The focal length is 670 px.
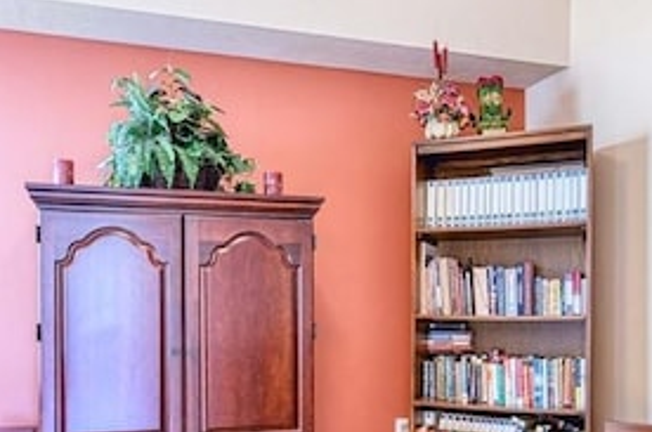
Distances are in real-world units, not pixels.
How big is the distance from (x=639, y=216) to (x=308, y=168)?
1.49m

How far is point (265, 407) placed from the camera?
8.29ft

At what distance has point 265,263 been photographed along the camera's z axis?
2.58 metres

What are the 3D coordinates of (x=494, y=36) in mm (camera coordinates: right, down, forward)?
(778, -815, 3262)

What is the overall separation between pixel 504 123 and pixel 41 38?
6.83 feet

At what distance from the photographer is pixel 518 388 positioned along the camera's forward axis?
2963mm

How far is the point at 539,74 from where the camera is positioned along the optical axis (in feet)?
11.5

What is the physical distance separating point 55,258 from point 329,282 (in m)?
1.39

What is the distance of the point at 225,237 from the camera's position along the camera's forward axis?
8.31ft

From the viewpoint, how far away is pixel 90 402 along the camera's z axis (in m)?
2.33

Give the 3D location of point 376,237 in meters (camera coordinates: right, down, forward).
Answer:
(0.25, 0.12, 3.40)

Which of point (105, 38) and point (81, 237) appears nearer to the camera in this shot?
point (81, 237)

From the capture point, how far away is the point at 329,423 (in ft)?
10.6

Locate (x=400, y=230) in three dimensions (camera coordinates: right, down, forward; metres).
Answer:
(0.37, 0.09, 3.43)

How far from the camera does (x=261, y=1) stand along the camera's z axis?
9.52ft

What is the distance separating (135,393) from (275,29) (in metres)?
1.61

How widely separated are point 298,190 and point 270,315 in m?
0.90

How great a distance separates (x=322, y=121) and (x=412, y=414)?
1482 mm

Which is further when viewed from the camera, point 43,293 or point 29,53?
point 29,53

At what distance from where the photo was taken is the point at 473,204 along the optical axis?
10.2 ft

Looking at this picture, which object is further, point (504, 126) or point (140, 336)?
point (504, 126)
